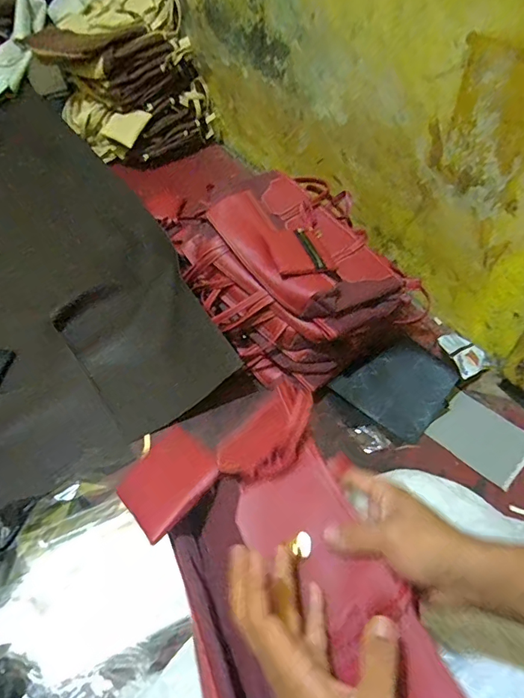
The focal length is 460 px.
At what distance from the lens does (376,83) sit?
956 millimetres

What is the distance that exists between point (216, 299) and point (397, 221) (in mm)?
481

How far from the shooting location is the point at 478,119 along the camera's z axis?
2.528 feet

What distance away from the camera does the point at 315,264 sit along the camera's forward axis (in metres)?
0.82

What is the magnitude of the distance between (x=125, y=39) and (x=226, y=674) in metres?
1.65

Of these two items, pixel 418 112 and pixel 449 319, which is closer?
pixel 418 112

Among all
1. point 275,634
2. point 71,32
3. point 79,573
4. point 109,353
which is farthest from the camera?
point 71,32

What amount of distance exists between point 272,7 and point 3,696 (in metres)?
1.43

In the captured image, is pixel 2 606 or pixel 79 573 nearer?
pixel 2 606

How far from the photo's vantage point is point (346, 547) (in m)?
0.36

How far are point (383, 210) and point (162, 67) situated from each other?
2.847ft

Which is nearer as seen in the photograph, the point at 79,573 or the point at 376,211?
the point at 79,573

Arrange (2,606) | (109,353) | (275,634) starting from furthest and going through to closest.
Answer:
(109,353), (2,606), (275,634)

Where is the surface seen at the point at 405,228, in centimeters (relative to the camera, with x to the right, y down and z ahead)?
(33.2, -27.9, 107.4)

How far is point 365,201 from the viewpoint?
1144 millimetres

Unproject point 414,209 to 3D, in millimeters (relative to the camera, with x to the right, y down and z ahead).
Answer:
(341, -311, 1038)

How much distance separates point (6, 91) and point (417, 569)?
236.0cm

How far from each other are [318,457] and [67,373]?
70.3 cm

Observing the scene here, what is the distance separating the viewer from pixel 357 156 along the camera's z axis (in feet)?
3.58

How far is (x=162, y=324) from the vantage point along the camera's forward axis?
95.7 cm

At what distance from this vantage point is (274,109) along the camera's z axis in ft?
4.42

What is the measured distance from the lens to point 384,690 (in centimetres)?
26.3

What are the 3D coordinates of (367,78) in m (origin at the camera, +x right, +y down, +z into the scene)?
(0.220, -0.562, 0.969)
